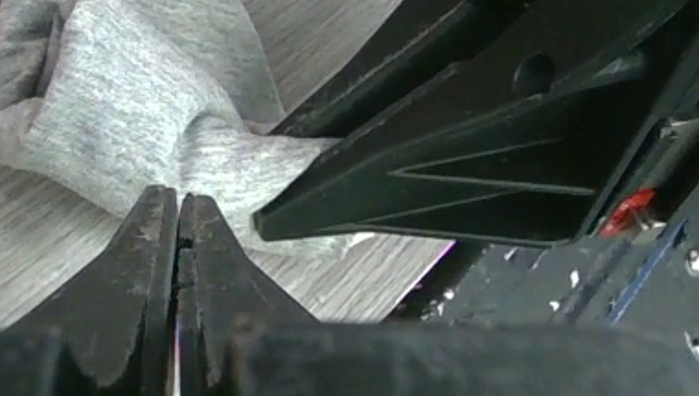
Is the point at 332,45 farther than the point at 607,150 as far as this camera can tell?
Yes

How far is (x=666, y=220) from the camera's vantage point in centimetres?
20.4

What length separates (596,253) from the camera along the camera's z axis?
0.343 meters

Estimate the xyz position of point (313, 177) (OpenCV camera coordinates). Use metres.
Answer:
(-0.009, -0.005, 0.193)

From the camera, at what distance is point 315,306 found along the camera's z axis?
25.2 centimetres

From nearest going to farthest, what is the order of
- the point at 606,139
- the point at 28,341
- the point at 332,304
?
the point at 28,341 → the point at 606,139 → the point at 332,304

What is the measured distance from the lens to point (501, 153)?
19.6 centimetres

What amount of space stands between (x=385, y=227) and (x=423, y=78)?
0.130ft

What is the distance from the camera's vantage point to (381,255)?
271mm

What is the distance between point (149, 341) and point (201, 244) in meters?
0.033

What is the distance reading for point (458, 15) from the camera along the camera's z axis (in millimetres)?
182

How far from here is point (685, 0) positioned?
144 mm

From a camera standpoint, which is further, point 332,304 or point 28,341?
point 332,304

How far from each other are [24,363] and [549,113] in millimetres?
164

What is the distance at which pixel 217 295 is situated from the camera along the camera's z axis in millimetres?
94

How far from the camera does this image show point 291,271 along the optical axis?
247 millimetres

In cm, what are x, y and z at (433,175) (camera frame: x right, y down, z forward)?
(1.8, -0.5, 19.2)

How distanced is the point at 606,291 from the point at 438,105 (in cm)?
19.0

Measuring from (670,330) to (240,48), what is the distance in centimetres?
22.9

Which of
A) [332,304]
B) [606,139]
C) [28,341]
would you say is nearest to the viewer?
[28,341]

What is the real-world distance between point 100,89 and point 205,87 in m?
0.031

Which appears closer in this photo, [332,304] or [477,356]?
[477,356]

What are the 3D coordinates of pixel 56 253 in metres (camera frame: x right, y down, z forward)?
(-0.076, 0.015, 0.199)
